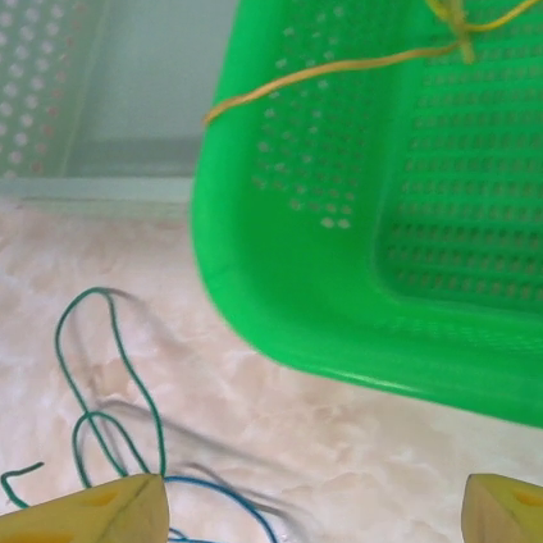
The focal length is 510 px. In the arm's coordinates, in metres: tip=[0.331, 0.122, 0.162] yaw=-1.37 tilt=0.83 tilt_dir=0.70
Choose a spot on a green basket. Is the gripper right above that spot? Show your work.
Green basket: at (487, 236)
Spot straight below the gripper: (469, 463)
Offset right in the image ≈ 0.018 m
Offset up in the image ≈ 0.103 m
Image right, in the arm's axes = (cos(yaw), sin(yaw)) = (cos(-1.37), sin(-1.37)) = (0.199, -0.980)
Image up, in the arm's axes = (-sin(yaw), cos(yaw)) = (0.980, 0.199)
Move = offset right * image right + offset up * image up = 0.018 * (0.199, -0.980) + 0.103 * (0.980, 0.199) = (0.105, 0.003) m
Target = tip + move = (0.331, 0.122) + (0.105, 0.003) = (0.436, 0.125) m
Length of the move = sqrt(0.105^2 + 0.003^2) = 0.105 m
Lined up (within 0.02 m)? 0.105 >= 0.02, so no
